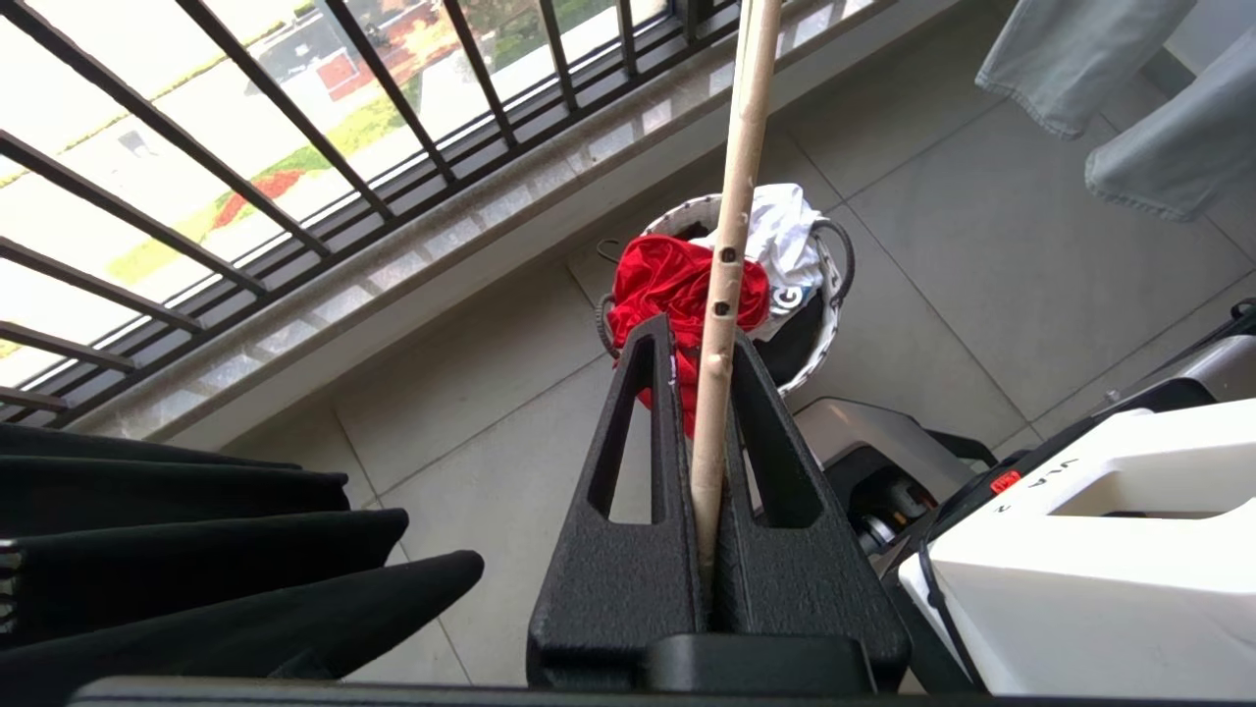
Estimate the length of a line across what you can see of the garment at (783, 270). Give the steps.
Actual span ≈ 22.8 cm
Opposite edges: (780, 184), (785, 321)
Span in pixels = √((785 − 780)² + (321 − 184)²) = 137 px
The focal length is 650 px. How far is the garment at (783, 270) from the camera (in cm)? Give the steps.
Depth = focal length × actual span / span in pixels = 650 × 22.8 / 137 = 108.2 cm
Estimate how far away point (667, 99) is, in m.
1.22
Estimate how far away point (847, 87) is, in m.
1.49
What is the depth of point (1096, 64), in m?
0.90
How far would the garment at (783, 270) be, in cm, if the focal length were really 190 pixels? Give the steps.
Depth = focal length × actual span / span in pixels = 190 × 22.8 / 137 = 31.6 cm
